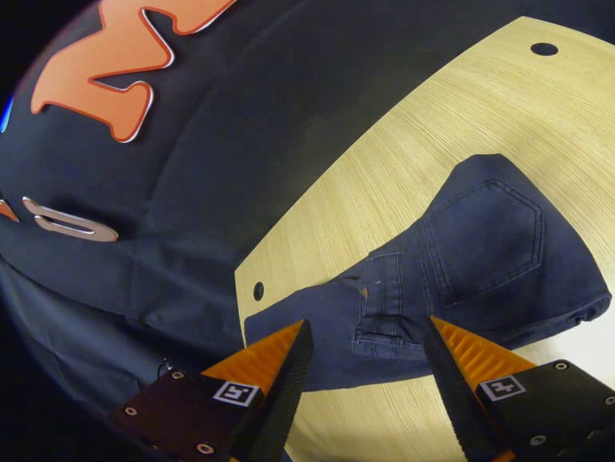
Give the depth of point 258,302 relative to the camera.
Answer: 66.0 cm.
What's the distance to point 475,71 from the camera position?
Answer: 29.0 cm.
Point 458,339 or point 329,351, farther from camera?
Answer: Point 329,351.
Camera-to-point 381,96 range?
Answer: 39.4 cm.
